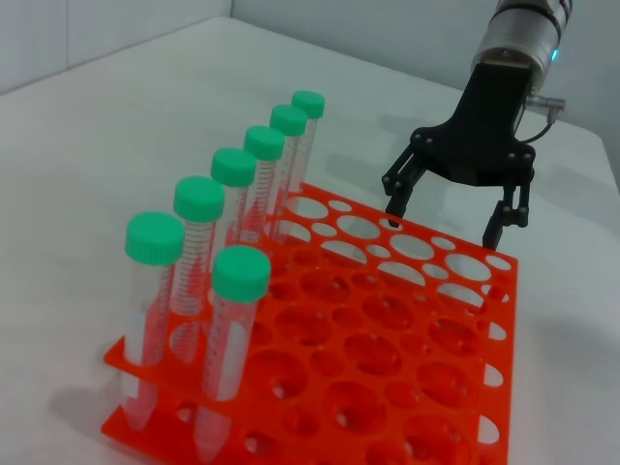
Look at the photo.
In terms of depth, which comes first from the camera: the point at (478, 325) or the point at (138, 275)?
point at (138, 275)
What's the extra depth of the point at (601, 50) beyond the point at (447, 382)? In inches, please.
20.3
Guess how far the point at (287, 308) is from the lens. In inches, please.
11.9
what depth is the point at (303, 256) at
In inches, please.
14.0
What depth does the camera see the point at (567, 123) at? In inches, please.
33.5
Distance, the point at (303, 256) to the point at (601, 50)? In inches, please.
26.2
